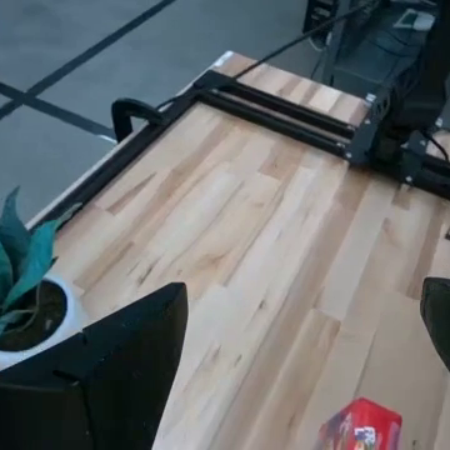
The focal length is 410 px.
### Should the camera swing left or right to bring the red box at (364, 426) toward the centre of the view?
right

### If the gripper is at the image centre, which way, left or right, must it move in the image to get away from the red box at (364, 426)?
left

